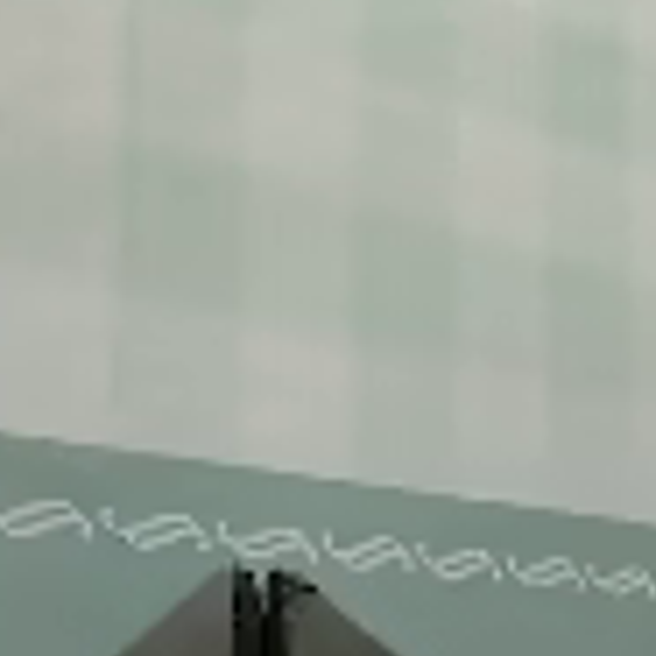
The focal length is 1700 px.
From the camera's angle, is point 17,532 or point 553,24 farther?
point 553,24

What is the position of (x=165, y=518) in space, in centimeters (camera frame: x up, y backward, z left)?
(-4.7, -41.4, 4.0)

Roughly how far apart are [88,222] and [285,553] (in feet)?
0.325

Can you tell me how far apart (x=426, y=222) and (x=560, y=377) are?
67mm

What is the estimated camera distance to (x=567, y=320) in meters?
0.519

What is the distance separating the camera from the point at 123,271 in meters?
0.418

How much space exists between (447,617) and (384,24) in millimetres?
170

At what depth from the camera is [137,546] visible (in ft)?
1.338

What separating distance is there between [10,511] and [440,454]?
138mm

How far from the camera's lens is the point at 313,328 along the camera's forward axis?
455 millimetres

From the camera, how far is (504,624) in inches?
18.95

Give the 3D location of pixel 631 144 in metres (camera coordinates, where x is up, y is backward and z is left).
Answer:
(0.059, -0.552, -0.098)

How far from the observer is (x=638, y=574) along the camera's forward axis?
52.1 cm

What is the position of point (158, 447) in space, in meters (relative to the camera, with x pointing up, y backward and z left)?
(-0.030, -0.416, 0.042)

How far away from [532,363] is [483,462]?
1.49 inches

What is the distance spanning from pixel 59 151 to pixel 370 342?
10.5cm

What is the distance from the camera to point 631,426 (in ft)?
1.739

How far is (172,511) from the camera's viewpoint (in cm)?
41.6

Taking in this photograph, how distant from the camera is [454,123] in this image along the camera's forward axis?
0.502m
